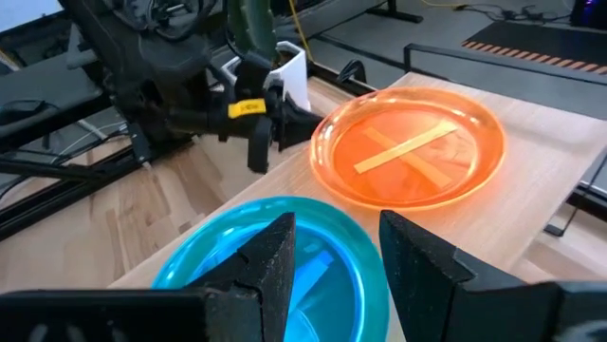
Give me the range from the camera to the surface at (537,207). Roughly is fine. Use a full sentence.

Along the camera's viewing axis, the surface at (537,207) is 21 centimeters out.

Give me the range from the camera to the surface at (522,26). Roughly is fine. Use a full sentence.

Along the camera's viewing axis, the surface at (522,26) is 246 centimeters out.

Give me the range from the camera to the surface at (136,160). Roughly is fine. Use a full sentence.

Along the camera's viewing axis, the surface at (136,160) is 62 centimeters out.

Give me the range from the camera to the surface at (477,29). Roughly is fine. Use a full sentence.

Along the camera's viewing axis, the surface at (477,29) is 261 centimeters out.

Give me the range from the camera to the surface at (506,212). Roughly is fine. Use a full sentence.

Along the camera's viewing axis, the surface at (506,212) is 21 centimeters out.

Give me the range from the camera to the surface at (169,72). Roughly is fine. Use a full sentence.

Along the camera's viewing axis, the surface at (169,72) is 30 centimeters out.

